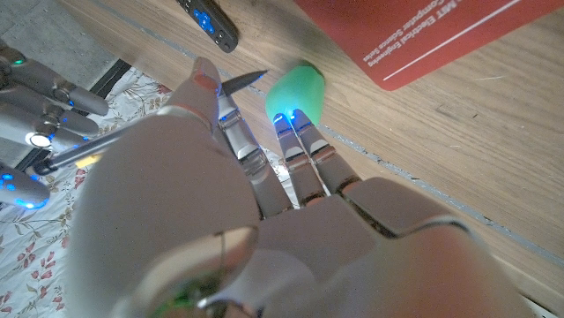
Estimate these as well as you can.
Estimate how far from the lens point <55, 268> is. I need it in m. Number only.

0.524

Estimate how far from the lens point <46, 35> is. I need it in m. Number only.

0.545

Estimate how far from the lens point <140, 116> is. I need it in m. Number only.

0.647

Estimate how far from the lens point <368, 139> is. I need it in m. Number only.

0.291

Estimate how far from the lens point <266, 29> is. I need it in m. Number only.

0.229

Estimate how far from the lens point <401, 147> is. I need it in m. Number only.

0.267

